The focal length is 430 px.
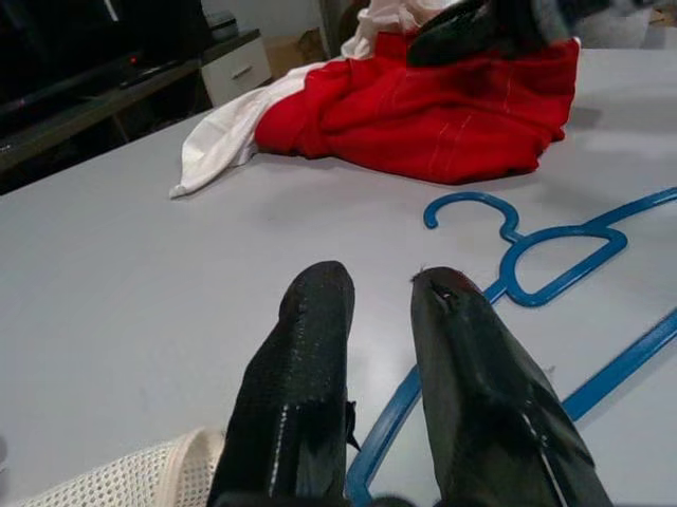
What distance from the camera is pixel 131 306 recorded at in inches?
11.20

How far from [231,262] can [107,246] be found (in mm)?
138

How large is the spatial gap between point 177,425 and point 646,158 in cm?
34.2

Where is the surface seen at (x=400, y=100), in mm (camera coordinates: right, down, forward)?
(50, -129, 352)

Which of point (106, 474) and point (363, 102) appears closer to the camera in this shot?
point (106, 474)

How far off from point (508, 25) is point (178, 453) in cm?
29.5

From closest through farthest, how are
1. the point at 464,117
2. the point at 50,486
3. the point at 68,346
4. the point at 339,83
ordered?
1. the point at 50,486
2. the point at 68,346
3. the point at 464,117
4. the point at 339,83

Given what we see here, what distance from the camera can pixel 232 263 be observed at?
0.302 m

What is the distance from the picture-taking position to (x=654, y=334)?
0.183m

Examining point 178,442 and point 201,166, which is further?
point 201,166

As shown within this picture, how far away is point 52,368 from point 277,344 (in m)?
0.248

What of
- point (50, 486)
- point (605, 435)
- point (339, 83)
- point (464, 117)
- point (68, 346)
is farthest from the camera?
point (339, 83)

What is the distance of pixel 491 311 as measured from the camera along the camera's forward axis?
7.7 centimetres

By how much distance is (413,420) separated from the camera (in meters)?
0.176

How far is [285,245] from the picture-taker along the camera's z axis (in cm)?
30.6

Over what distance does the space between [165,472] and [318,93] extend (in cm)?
34.7

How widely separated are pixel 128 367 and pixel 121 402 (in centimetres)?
2.4

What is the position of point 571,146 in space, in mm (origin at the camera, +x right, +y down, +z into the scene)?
(183, -87, 333)

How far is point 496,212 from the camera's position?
0.926ft

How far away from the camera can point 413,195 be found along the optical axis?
323 mm

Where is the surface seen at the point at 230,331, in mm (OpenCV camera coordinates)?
(-63, 43, 245)

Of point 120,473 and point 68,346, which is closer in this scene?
point 120,473

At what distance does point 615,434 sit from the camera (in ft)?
0.508
